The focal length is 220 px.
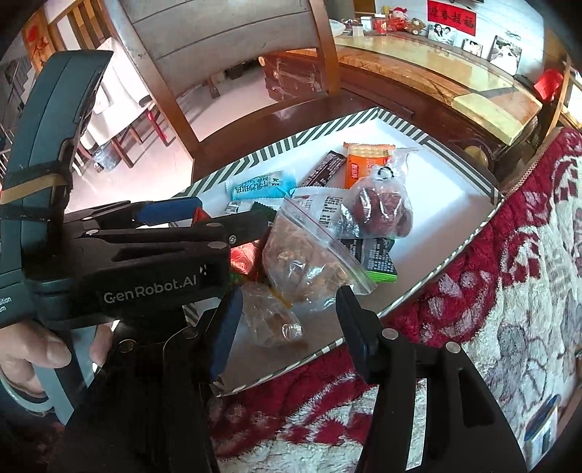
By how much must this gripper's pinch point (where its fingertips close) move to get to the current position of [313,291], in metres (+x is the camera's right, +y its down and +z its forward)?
(0.016, 0.000, 0.021)

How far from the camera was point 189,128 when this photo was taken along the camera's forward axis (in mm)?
328

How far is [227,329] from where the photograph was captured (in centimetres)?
8.7

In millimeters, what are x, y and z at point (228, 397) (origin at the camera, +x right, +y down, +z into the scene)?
(-56, 149, 166)

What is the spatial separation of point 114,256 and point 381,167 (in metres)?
0.19

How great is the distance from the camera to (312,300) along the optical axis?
0.496 feet

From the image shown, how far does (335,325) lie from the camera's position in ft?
0.55

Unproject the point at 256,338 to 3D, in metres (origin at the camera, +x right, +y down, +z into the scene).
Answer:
(-0.023, 0.073, 0.149)

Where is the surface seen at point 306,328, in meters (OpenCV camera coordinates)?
(0.015, 0.073, 0.172)

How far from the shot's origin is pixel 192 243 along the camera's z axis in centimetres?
8.2

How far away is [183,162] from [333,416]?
1354 mm

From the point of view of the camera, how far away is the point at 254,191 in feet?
0.78

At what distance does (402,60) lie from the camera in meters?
0.48

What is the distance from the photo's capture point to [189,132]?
33.2 centimetres

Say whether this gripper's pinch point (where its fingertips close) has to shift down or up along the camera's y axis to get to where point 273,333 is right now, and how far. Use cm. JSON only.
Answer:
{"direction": "down", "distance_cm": 2.9}

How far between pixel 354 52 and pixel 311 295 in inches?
33.03

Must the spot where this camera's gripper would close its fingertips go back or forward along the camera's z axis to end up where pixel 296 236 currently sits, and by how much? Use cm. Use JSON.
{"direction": "forward", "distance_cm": 3.8}

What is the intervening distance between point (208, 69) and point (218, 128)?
3.756 ft

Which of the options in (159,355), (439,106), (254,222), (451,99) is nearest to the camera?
(159,355)

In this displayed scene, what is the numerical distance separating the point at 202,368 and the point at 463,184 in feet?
0.98

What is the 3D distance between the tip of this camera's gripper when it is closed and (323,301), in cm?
3.6

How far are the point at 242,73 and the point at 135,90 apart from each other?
1.49 meters

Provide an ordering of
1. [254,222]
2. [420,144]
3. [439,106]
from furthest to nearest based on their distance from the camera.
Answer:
[439,106] → [420,144] → [254,222]

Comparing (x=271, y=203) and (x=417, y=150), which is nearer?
(x=271, y=203)

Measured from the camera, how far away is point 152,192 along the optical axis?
110.2 centimetres

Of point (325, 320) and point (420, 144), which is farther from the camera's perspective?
point (420, 144)
